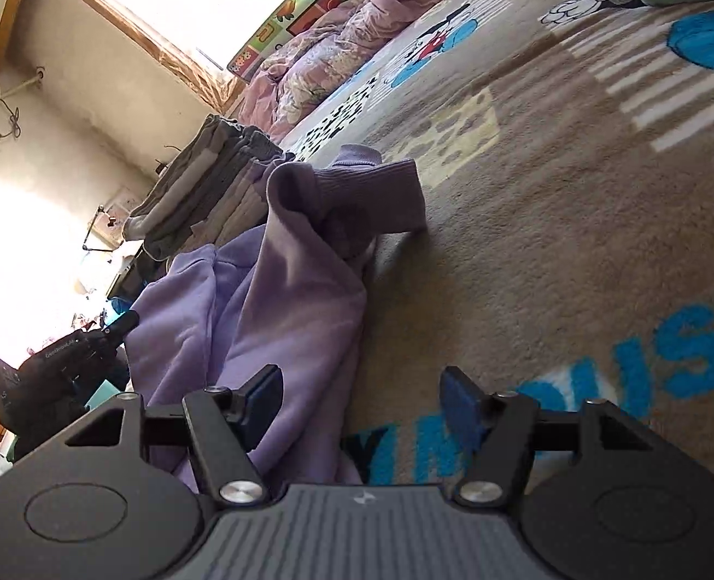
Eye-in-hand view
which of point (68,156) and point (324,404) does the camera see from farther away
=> Between point (68,156) and point (324,404), the greater distance from the camera belongs to point (68,156).
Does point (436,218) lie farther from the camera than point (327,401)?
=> Yes.
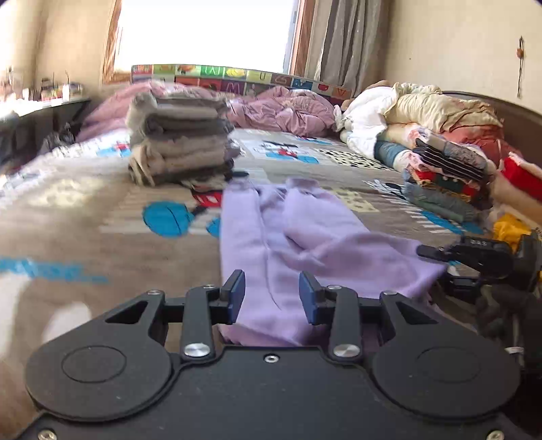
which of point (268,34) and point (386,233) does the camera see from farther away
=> Between point (268,34) and point (386,233), the greater distance from the camera belongs to point (268,34).
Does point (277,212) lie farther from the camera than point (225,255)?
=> Yes.
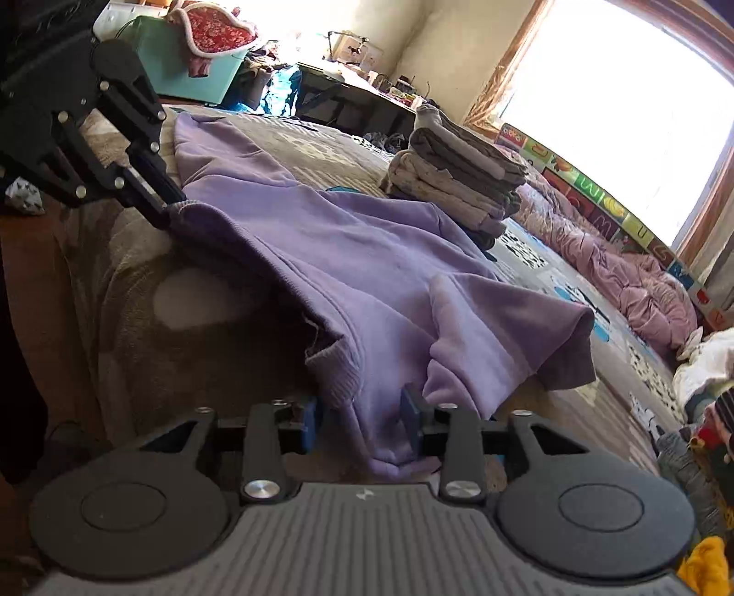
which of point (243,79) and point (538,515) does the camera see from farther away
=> Between point (243,79) and point (538,515), the greater distance from the camera belongs to point (243,79).
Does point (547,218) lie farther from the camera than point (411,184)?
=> Yes.
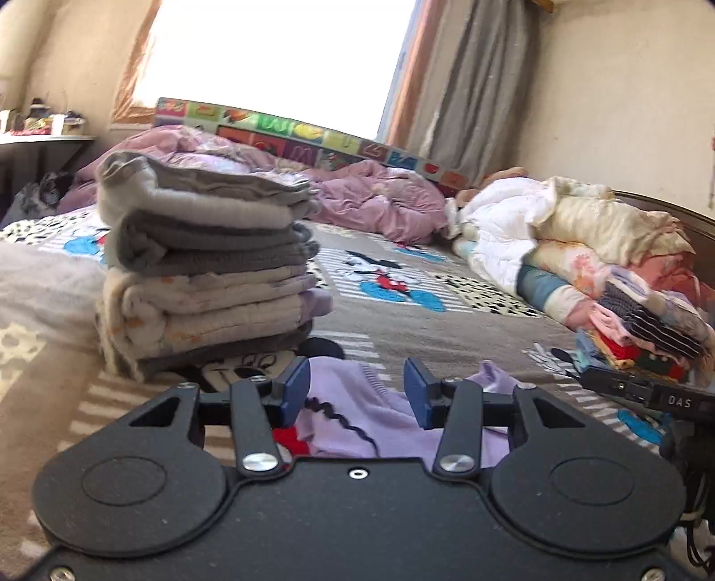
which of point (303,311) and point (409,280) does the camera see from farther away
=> Between point (303,311) and point (409,280), the greater distance from the camera belongs to point (409,280).
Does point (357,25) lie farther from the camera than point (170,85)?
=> Yes.
